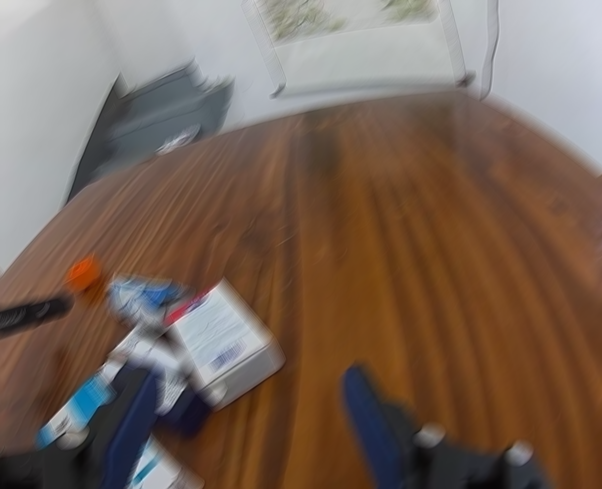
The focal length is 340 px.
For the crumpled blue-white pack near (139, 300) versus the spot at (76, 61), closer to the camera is the crumpled blue-white pack near (139, 300).
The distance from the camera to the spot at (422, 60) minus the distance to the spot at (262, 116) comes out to -49.6 cm.
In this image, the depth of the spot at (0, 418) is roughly 18.9 cm.
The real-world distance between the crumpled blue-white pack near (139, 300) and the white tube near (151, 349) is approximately 4.6 cm.
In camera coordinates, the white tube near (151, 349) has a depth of 20.3 cm.
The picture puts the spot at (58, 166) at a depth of 146.8 cm.
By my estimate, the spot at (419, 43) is 93.5 cm from the camera.
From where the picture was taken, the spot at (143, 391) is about 8.5 cm away.
